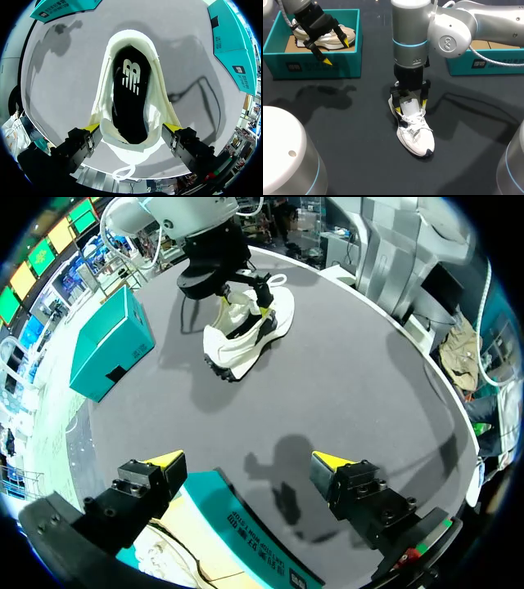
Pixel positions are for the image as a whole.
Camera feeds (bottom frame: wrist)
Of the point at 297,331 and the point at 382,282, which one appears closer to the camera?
the point at 297,331

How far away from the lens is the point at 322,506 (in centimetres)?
24.9

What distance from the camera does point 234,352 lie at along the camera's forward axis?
0.33 metres

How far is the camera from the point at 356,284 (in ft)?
2.27

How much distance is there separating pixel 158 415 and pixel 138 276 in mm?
4159

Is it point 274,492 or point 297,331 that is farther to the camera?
point 297,331

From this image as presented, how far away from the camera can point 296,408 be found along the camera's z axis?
32.7 cm

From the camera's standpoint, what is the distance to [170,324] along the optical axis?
0.48m

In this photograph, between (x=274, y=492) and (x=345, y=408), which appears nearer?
(x=274, y=492)

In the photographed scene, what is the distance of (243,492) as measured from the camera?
278 millimetres

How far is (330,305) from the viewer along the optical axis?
42.5 cm

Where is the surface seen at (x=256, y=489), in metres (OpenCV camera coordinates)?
(0.000, 0.176, 0.278)

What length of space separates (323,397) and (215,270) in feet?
0.95

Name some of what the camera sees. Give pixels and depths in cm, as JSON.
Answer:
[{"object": "shoe", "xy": [247, 340], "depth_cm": 32.5}]

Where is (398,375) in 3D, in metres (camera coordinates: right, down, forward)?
(0.348, -0.042, 0.319)

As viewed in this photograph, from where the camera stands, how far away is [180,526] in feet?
0.83

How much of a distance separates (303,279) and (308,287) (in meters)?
0.06

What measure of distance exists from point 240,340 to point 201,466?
0.844ft
